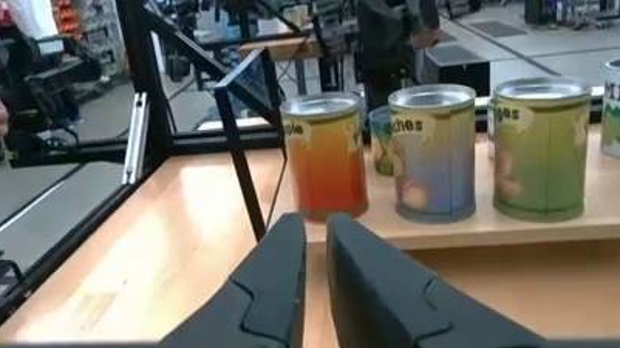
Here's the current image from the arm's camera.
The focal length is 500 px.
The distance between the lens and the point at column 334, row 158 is 42 centimeters.
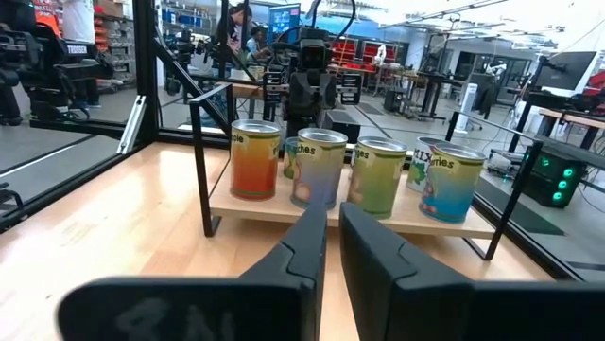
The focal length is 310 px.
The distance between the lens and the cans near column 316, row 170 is 41 centimeters.
